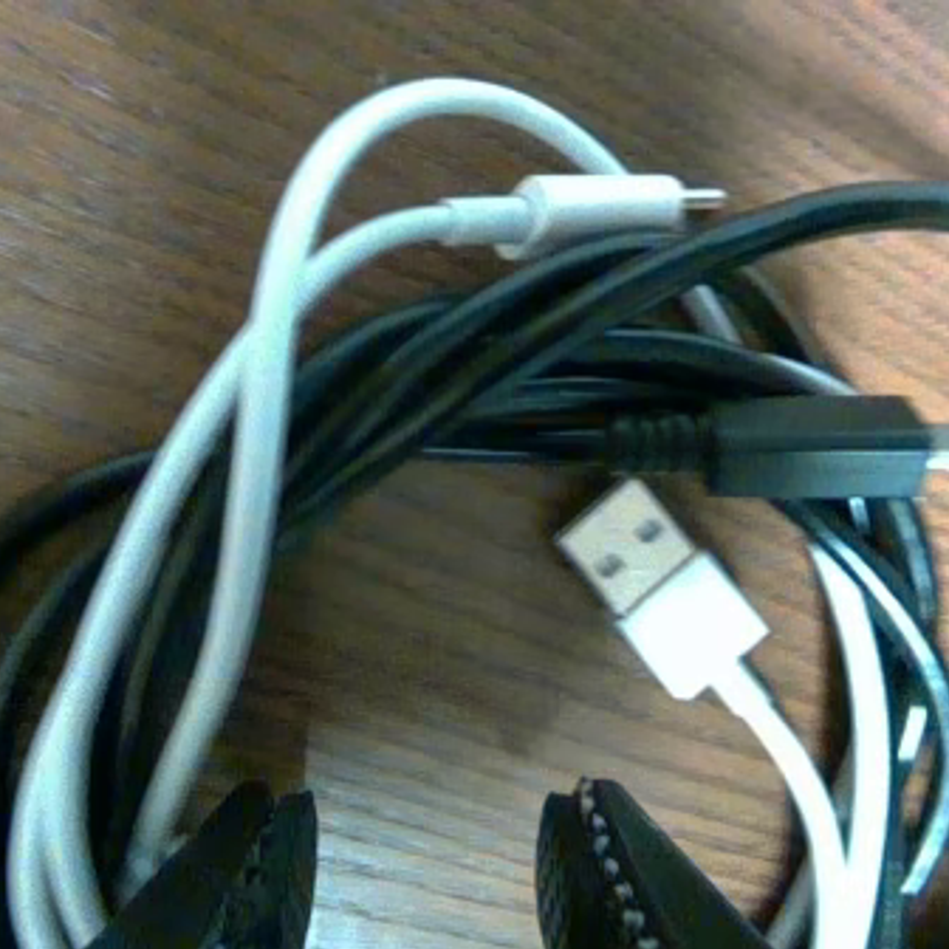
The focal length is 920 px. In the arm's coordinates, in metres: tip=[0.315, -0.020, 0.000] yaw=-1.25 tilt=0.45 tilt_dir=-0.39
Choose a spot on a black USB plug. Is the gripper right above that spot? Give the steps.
Black USB plug: pixel (803, 447)
Where the gripper would land: (391, 787)
Offset right in the image ≈ 0.034 m
Offset up in the image ≈ 0.040 m
Image right, in the arm's axes = (cos(yaw), sin(yaw)) = (cos(-1.25), sin(-1.25)) = (0.315, -0.949)
Image up, in the arm's axes = (-sin(yaw), cos(yaw)) = (0.949, 0.315)
Move = offset right × image right + offset up × image up = 0.034 × (0.315, -0.949) + 0.040 × (0.949, 0.315) = (0.049, -0.020) m
New position = tip + move = (0.315, -0.020) + (0.049, -0.020) = (0.364, -0.040) m
Distance to move = √(0.049² + (-0.020)²) = 0.053 m
Lined up (within 0.02 m)? 0.053 ≥ 0.02, so no
